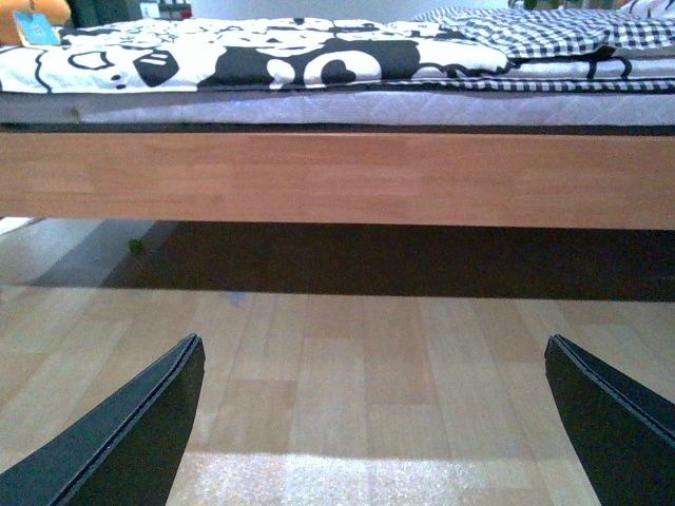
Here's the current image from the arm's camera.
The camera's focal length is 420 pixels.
farther from lens, the point at [286, 444] or the point at [299, 372] ... The point at [299, 372].
the point at [108, 491] vs the point at [185, 441] farther ... The point at [185, 441].
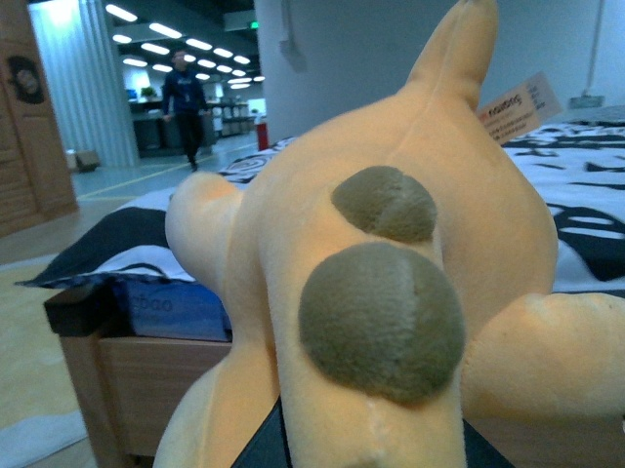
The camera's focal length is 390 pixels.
farther from lens, the point at [314, 379] or the point at [479, 311] ... The point at [479, 311].
the point at [324, 336] vs the point at [550, 419] farther ... The point at [550, 419].
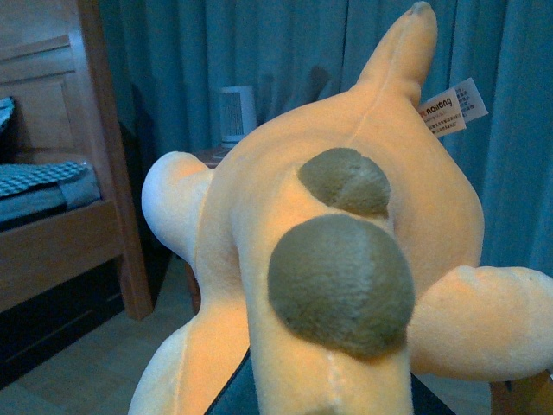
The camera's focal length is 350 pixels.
farther from lens, the point at [63, 154] or the point at [357, 288] ... The point at [63, 154].
the point at [397, 56] vs the point at [66, 216] farther ... The point at [66, 216].
